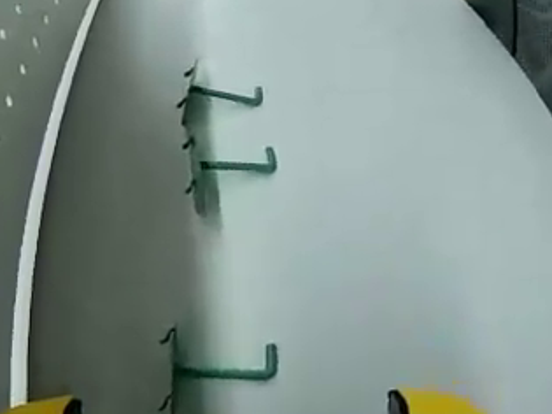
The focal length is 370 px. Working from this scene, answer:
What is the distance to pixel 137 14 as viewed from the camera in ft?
0.848

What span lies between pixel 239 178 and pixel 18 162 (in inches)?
4.47

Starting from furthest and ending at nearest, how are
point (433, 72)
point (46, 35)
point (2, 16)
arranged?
point (433, 72) > point (46, 35) > point (2, 16)

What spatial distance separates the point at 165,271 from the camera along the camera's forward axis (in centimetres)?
15.8

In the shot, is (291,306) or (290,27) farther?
(290,27)

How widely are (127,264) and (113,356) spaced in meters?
0.043

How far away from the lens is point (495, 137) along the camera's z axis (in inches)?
8.19

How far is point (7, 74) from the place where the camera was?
14.0 centimetres

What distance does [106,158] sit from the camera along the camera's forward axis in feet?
0.611

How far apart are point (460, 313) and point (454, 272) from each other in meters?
0.020

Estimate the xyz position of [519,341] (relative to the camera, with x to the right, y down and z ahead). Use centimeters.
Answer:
(12.4, 6.3, 14.7)

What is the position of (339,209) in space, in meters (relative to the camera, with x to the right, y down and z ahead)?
(0.030, 0.001, 0.177)

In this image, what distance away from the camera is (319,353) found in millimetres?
144

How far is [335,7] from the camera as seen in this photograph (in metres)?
0.267

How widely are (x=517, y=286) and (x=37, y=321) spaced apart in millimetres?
239

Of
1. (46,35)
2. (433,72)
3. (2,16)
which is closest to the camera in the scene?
(2,16)

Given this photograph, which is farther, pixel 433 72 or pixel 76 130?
pixel 433 72

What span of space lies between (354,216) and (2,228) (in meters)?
0.165

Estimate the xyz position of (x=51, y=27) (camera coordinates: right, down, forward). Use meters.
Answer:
(-0.140, -0.120, 0.187)

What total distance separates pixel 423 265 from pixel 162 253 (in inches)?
4.79

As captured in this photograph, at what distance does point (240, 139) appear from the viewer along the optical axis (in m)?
0.195

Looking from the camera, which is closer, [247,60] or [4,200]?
[4,200]

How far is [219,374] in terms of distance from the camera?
0.137 metres
